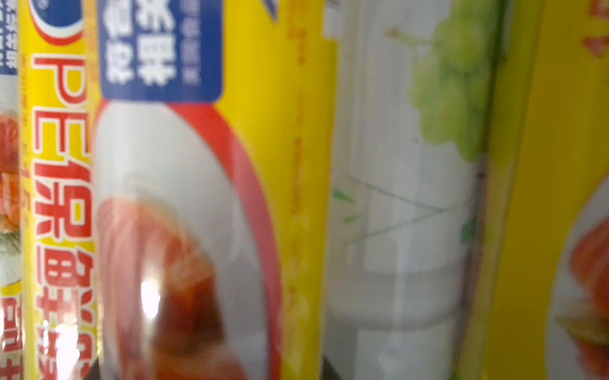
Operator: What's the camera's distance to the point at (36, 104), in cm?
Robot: 9.2
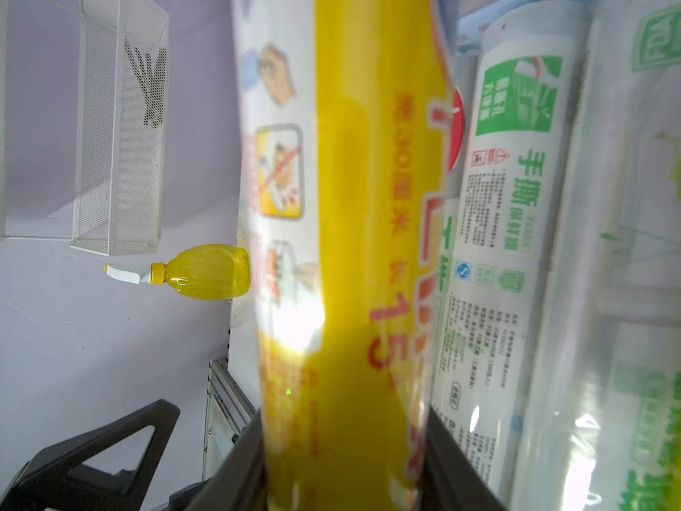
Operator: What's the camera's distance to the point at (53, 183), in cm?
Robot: 44.6
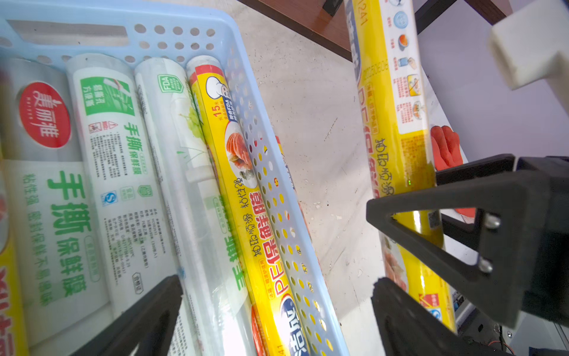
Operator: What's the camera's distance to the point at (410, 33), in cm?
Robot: 13.3
